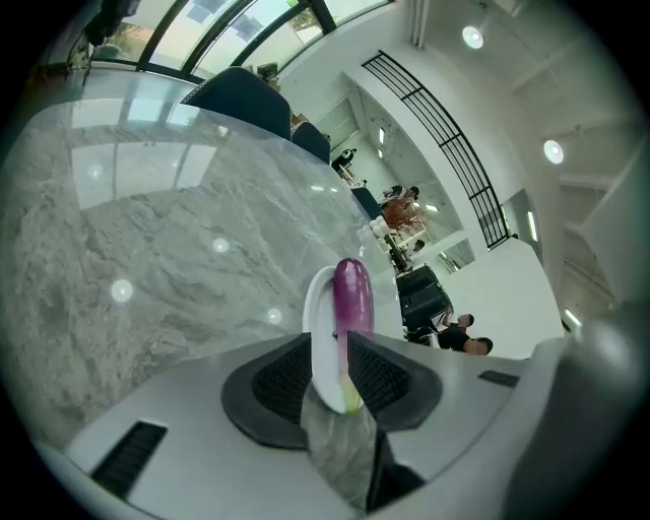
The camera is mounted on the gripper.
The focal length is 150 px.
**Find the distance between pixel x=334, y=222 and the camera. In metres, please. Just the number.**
0.38

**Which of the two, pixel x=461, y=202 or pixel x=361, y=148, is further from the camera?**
pixel x=361, y=148

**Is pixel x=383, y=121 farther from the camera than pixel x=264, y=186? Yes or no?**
Yes.

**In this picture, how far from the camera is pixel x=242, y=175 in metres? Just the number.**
0.19

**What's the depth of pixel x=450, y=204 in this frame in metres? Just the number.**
3.28

